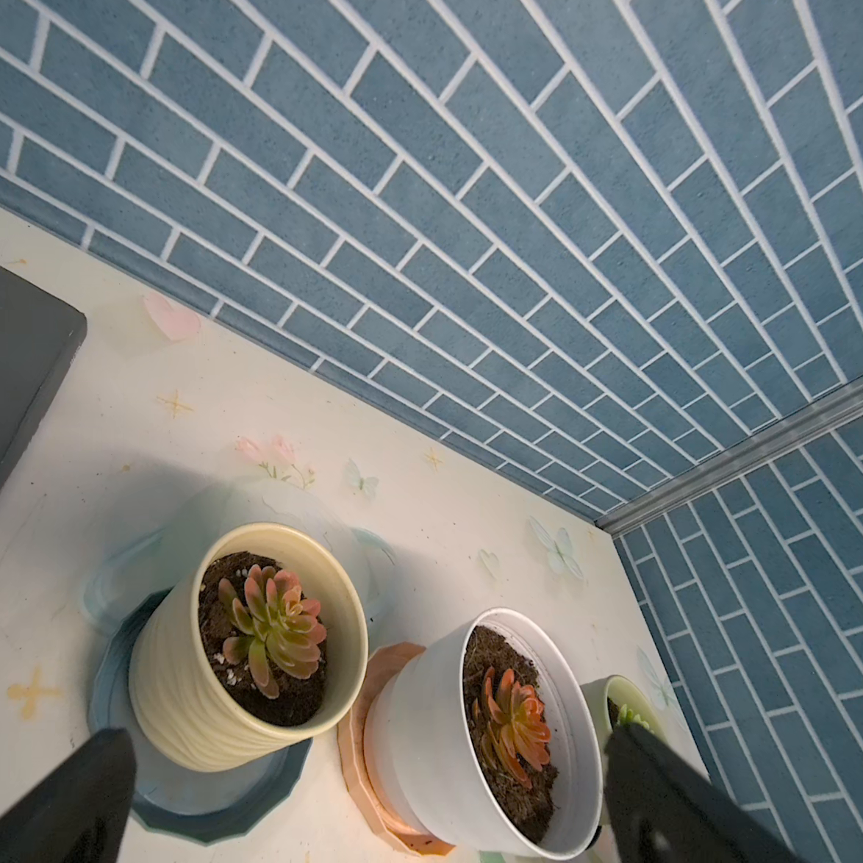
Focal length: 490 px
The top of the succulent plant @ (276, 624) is 10.3 cm above the table.
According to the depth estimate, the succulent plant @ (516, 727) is 30.1 cm from the camera.
